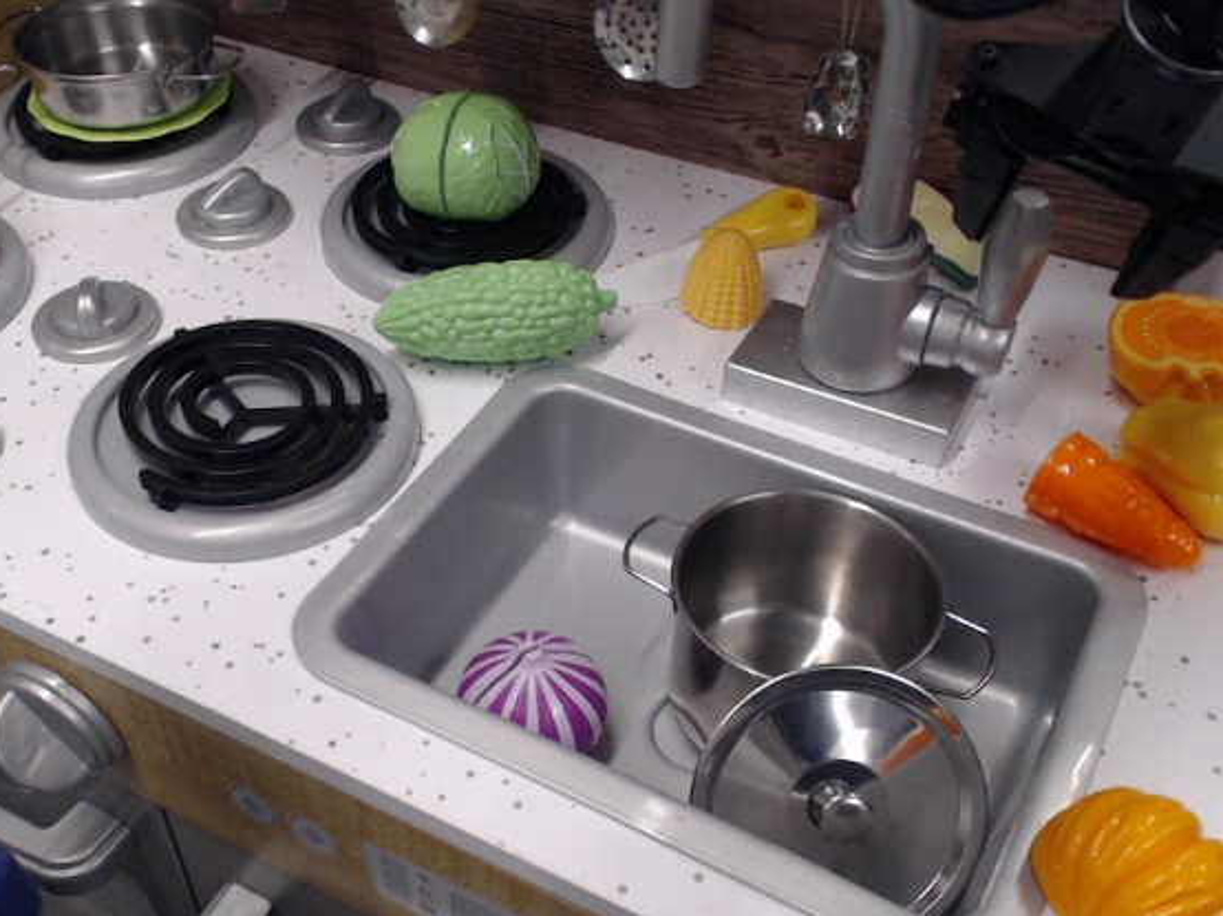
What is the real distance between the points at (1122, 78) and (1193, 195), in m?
0.06
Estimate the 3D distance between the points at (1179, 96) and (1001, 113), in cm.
5.6
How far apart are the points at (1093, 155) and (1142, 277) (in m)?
0.05
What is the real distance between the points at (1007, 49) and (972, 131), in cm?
2.8
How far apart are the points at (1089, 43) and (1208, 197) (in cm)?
5.8
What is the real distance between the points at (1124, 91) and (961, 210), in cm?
7.7
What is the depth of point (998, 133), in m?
0.40
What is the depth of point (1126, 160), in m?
0.39
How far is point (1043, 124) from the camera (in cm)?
40.8
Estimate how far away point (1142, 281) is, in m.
0.43
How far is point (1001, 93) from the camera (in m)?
0.40
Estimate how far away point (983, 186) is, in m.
0.42
